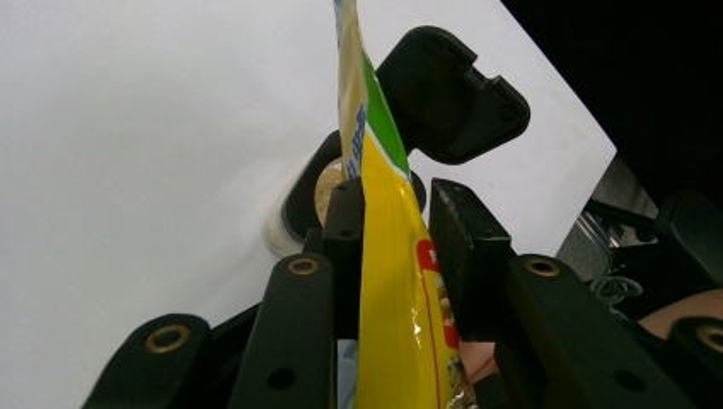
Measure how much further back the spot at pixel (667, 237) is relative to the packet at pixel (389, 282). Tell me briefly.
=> Approximately 29.0cm.
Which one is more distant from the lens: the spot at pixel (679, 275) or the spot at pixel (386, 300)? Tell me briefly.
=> the spot at pixel (679, 275)
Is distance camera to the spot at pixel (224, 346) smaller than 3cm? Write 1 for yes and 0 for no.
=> 0
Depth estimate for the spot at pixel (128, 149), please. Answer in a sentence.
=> That's 24.4cm.
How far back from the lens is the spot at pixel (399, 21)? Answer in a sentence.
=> The depth is 36.1cm.
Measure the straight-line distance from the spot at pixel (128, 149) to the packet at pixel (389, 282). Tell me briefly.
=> Around 23.7cm, point to point.
